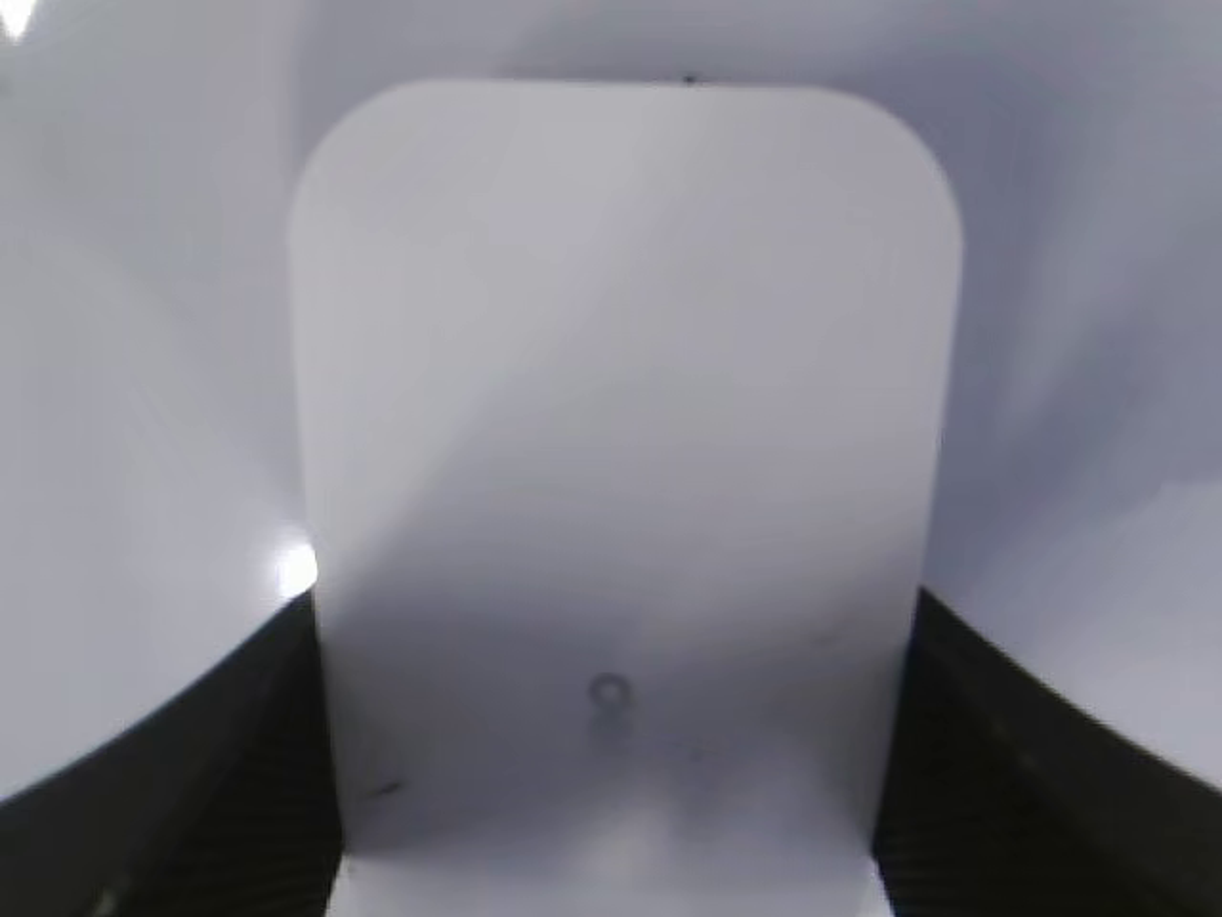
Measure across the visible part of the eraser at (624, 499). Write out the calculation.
True size ≈ 6.1 cm
Edge pixels: (306, 499), (930, 499)
Apparent size = 930 - 306 = 624 px
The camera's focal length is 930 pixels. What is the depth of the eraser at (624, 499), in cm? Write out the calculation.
Distance = focal length × true size / apparent size = 930 × 6.1 / 624 = 9.1 cm
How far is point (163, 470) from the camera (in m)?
0.140
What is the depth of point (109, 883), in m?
0.061
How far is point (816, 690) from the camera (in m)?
0.098
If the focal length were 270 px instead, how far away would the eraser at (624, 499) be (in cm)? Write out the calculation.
Distance = focal length × true size / apparent size = 270 × 6.1 / 624 = 2.6 cm
